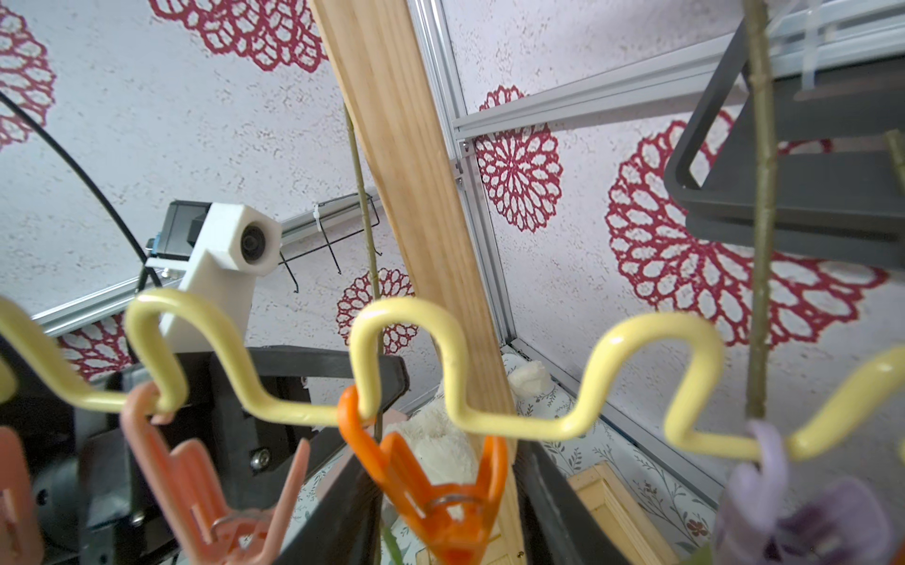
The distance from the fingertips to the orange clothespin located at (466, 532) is 2 centimetres.
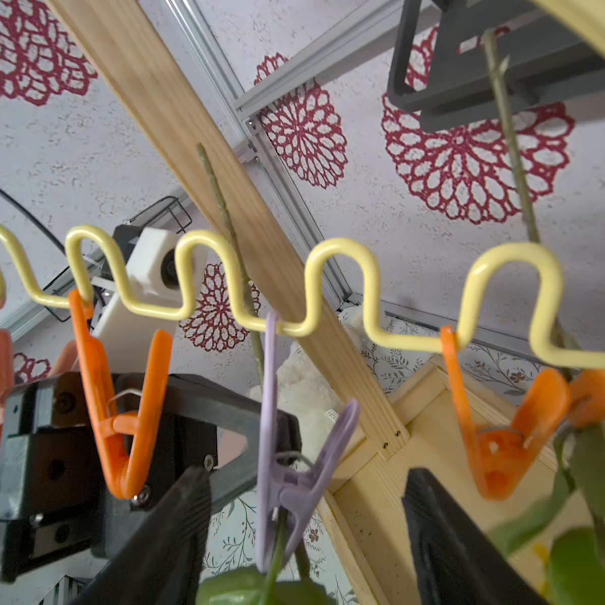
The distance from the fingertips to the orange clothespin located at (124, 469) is 7 centimetres.
